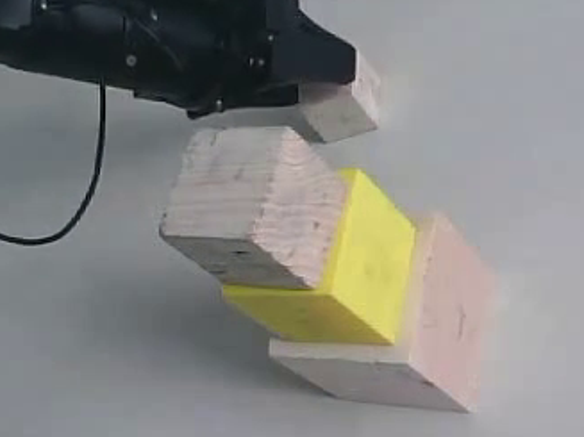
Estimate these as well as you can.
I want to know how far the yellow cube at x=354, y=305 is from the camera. It's roughly 37 cm from the lens.
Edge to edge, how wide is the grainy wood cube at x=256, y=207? Maybe 7 cm.
